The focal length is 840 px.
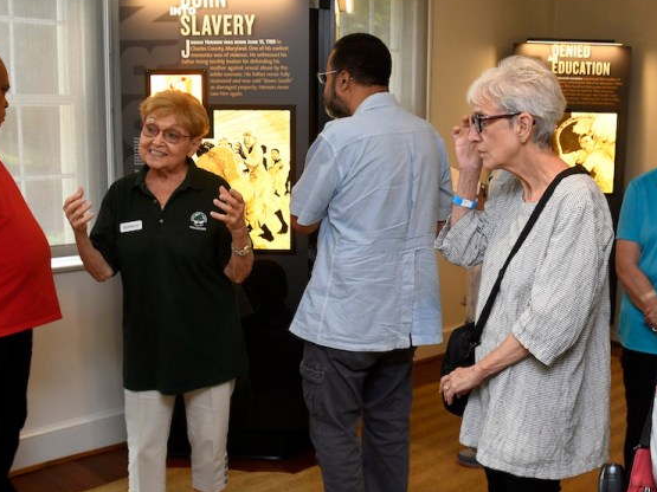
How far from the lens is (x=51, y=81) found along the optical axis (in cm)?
361

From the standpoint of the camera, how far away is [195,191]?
2.61 m

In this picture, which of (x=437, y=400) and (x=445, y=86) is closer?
(x=437, y=400)

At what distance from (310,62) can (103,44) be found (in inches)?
37.1

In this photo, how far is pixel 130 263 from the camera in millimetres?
2575

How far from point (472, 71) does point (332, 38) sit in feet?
7.79

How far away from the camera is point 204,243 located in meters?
2.57

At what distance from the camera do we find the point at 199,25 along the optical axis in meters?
3.47

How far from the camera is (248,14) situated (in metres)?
3.46

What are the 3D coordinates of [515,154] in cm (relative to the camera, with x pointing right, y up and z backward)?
(44, 21, -197)

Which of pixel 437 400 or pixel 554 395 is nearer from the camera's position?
pixel 554 395

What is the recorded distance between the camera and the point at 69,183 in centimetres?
372

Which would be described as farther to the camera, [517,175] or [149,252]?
[149,252]

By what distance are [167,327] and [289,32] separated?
147cm

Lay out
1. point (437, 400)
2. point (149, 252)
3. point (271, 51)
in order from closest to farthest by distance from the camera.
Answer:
point (149, 252)
point (271, 51)
point (437, 400)

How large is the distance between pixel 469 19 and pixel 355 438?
371cm

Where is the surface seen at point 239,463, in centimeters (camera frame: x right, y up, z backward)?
(-39, -95, -366)

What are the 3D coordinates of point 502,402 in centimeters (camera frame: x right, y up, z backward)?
(41, -37, -196)

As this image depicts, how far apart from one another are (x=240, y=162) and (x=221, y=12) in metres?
0.61

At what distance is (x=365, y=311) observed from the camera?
259cm

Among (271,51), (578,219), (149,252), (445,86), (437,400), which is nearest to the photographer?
(578,219)

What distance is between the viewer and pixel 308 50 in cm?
345

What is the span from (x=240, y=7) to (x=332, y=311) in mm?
1494
